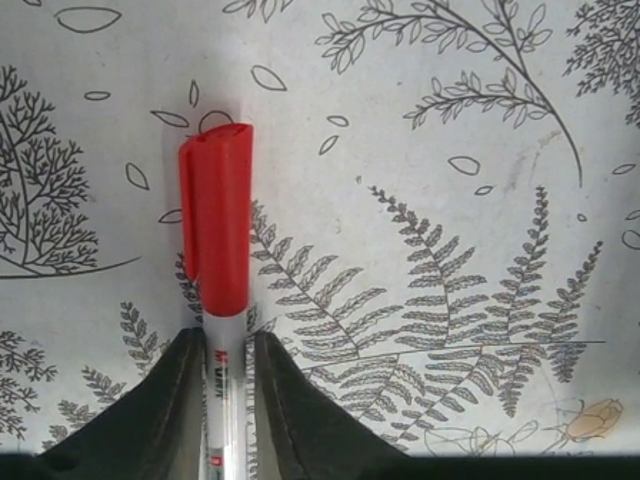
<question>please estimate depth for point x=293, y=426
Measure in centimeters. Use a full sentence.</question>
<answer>Measured from the camera, point x=293, y=426 is 8.6 cm away.</answer>
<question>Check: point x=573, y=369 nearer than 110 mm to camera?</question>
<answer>No.</answer>
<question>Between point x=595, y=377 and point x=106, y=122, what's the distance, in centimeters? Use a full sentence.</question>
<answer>The Euclidean distance from point x=595, y=377 to point x=106, y=122 measures 16.3 cm.</answer>
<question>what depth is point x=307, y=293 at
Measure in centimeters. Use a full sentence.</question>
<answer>Relative to the camera, point x=307, y=293 sits at a depth of 15.1 cm.</answer>
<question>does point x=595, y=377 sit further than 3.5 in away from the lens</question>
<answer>Yes.</answer>
